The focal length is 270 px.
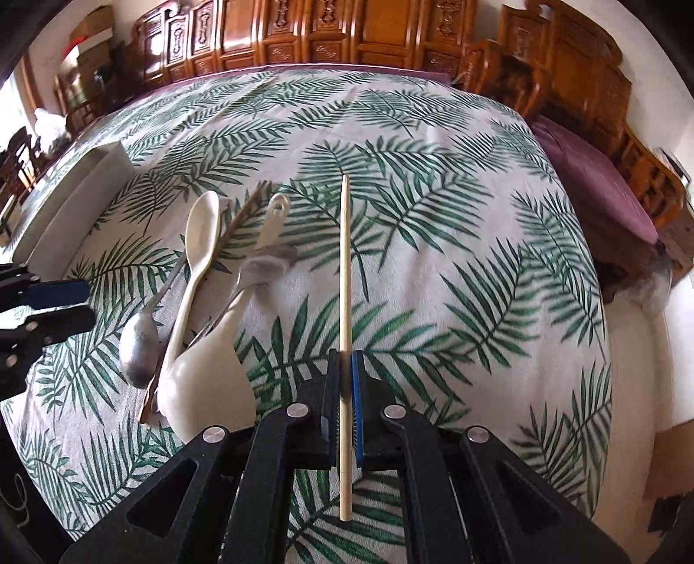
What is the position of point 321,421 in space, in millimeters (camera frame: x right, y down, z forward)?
(-8, 41, 78)

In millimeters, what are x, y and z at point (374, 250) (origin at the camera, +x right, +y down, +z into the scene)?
(19, -28, 177)

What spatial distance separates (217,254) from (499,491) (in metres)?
0.199

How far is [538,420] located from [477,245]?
5.17 inches

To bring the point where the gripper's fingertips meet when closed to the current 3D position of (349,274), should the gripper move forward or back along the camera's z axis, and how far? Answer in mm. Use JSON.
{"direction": "forward", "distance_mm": 19}

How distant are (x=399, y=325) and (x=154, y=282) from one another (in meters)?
0.177

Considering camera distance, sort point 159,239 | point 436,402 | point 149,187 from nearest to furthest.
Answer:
point 436,402 → point 159,239 → point 149,187

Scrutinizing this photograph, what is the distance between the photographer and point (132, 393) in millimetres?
124

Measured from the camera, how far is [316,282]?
16.4 cm

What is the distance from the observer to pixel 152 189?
22.1 centimetres

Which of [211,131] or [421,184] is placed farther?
[211,131]

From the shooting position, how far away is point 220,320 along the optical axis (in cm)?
14.5

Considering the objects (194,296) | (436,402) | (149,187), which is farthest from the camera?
(149,187)

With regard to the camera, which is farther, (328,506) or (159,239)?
(159,239)

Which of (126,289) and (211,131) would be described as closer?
(126,289)

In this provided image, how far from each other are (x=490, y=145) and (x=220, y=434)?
1.232 feet

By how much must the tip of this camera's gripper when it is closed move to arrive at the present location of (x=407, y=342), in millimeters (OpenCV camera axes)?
(34, -8, 17)

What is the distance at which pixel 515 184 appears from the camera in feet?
0.741

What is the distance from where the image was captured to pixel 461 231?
0.188m

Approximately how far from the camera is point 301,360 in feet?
0.462

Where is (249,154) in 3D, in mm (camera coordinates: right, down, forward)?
(-99, -144, 238)

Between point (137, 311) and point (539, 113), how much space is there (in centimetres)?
77.4

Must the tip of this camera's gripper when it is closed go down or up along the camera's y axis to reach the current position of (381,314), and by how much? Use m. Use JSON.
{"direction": "up", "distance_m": 0.024}

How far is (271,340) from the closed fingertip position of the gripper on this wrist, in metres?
0.047

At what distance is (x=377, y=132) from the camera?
0.259m

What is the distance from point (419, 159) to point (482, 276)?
138mm

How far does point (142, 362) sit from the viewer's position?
0.129 m
